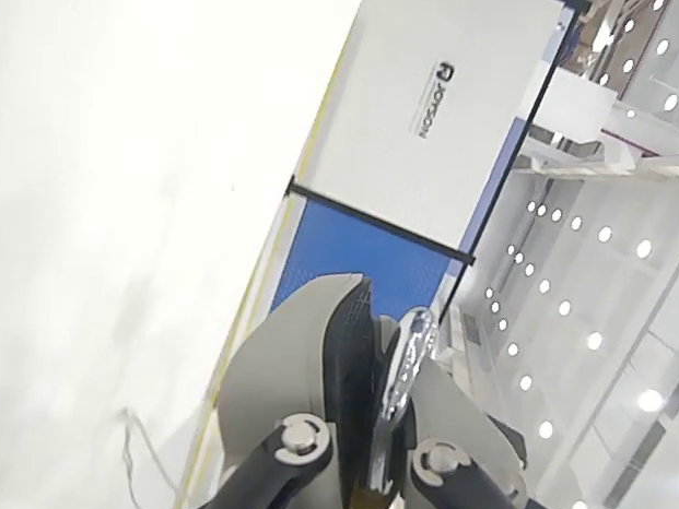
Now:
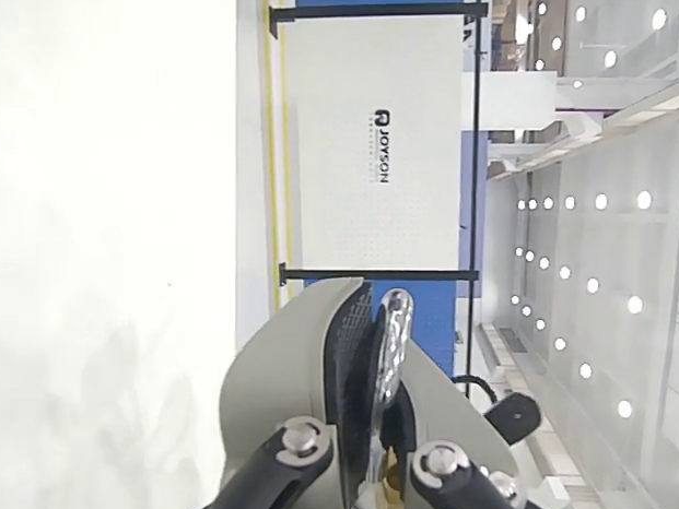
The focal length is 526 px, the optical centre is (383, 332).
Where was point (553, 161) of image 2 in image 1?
[578, 177]
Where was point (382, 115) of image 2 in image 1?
[446, 69]
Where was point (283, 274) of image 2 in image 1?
[290, 187]
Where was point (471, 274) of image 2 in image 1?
[468, 258]
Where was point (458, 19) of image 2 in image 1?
[558, 6]
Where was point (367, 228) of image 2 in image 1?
[387, 175]
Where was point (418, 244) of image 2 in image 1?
[429, 209]
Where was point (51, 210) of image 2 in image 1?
[175, 86]
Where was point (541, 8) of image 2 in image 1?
[628, 24]
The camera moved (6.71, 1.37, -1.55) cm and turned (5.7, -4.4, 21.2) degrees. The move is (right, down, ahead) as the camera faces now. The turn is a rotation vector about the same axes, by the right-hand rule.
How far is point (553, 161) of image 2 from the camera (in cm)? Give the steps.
Match in image 1: (578, 177)
Lens distortion: small
Corrected for the turn = (578, 177) rotated by (-5.7, 4.4, -21.2) degrees = (557, 161)
Shift in x = 557 - 553 = 4 px, too small to triangulate
Depth by eye: about 1205.5 cm
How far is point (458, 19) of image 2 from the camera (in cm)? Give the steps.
Match in image 1: (558, 6)
Lens distortion: too large to triangulate
Depth by eye: about 264.6 cm
